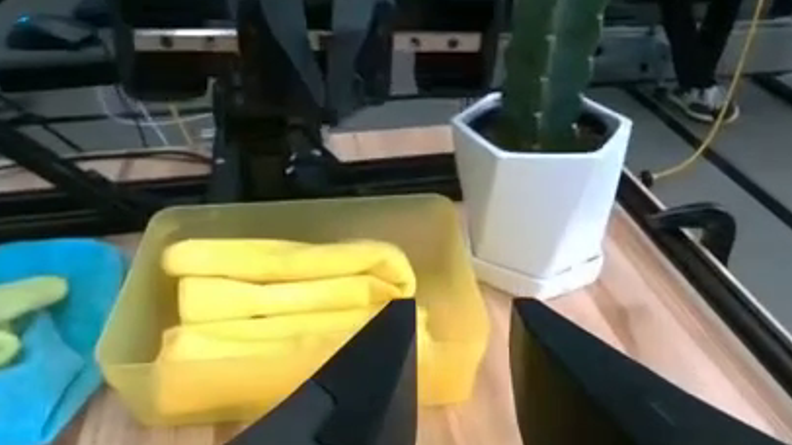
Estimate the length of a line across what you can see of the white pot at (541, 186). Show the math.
Actual size ≈ 12.8 cm
Opposite edges: (462, 192), (616, 202)
Size in pixels = √((616 - 462)² + (202 - 192)²) = 154 px
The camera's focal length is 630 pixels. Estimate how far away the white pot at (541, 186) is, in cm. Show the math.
Distance from the camera = focal length · actual size / size in pixels = 630 · 12.8 / 154 = 52.4 cm
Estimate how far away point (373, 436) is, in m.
0.061
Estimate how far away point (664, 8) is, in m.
2.905
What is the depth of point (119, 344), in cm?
43.3
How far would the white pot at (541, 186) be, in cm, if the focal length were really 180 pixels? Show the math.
Distance from the camera = focal length · actual size / size in pixels = 180 · 12.8 / 154 = 15.0 cm
